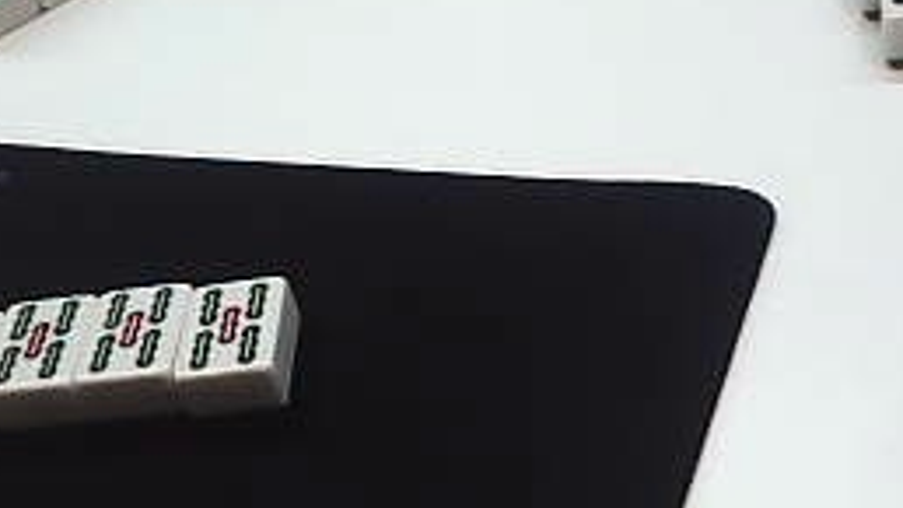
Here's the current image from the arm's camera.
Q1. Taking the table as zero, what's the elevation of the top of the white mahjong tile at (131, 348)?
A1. It reaches 2.5 centimeters.

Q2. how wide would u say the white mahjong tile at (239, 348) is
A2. The white mahjong tile at (239, 348): about 3.5 centimeters.

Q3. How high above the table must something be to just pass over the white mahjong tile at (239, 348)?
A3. It reaches 2.6 centimeters.

